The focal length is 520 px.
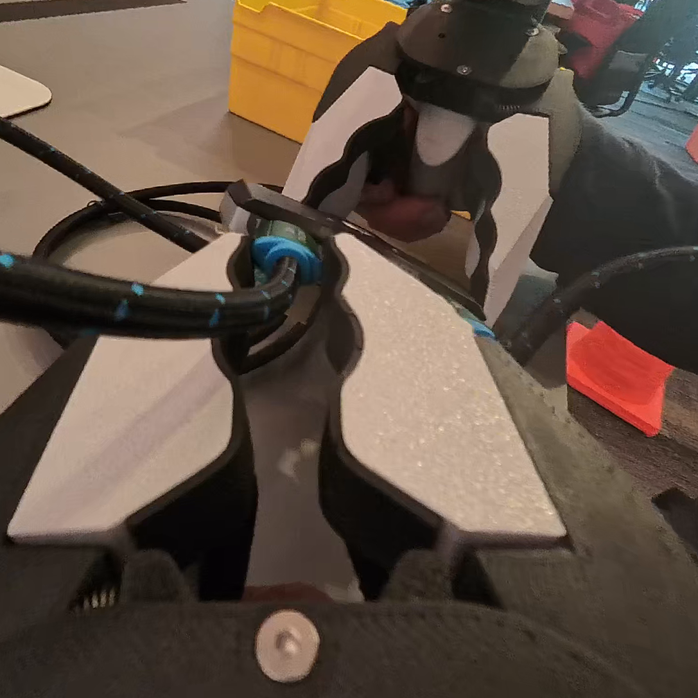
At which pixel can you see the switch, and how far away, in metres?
(261, 198), 0.151 metres

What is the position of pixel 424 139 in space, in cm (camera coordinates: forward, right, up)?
(24.4, 3.5, 10.3)

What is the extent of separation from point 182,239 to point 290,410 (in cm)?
9.5

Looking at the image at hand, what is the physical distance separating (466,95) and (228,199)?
0.435ft

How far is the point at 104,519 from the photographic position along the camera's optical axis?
0.064 metres

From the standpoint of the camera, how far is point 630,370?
1487 mm

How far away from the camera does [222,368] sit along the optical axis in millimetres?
86

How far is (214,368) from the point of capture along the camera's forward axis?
0.085 m

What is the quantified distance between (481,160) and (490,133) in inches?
0.44

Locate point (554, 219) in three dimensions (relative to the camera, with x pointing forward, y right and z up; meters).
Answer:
(0.338, 0.128, 0.085)

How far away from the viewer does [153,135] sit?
14.79 inches

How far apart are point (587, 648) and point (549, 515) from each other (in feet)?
0.048

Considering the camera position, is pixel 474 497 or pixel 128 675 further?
pixel 474 497

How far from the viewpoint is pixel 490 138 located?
8.38 inches

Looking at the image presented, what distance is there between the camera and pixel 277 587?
18.8cm

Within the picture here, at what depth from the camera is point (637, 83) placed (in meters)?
2.436
